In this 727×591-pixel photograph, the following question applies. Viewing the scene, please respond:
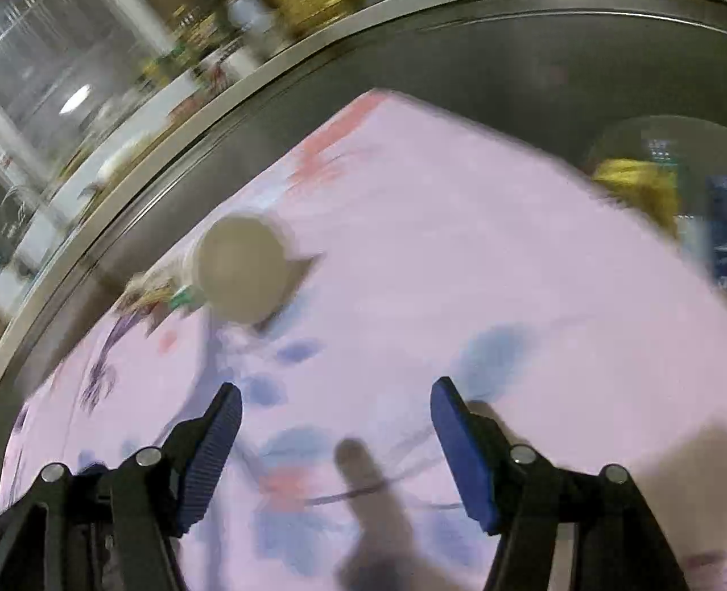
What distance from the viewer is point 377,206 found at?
24.5 cm

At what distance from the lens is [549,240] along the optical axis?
0.15 meters

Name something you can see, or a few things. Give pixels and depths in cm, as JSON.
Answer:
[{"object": "pink floral cloth", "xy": [446, 253], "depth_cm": 18.6}, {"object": "paper cup", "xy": [244, 270], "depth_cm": 21.4}]

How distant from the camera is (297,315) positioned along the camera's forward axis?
0.22 m

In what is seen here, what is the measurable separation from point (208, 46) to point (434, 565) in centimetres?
139.3

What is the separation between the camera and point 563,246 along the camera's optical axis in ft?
0.48

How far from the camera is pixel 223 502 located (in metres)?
0.15

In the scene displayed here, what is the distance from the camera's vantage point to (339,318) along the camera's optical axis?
19.7 cm

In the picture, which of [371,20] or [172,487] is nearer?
[172,487]

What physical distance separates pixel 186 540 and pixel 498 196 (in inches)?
10.63

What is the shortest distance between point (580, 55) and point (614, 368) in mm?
448

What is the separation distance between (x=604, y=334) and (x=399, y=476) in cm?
10.2

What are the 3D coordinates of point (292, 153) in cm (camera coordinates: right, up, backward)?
(-9.0, 18.6, -42.4)

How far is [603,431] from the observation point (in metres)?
0.10

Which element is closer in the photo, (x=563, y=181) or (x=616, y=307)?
(x=616, y=307)

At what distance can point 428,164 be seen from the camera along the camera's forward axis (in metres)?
0.24

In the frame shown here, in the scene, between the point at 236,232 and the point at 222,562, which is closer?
the point at 222,562

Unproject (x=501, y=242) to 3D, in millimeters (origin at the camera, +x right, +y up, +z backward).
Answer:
(72, 28, -171)
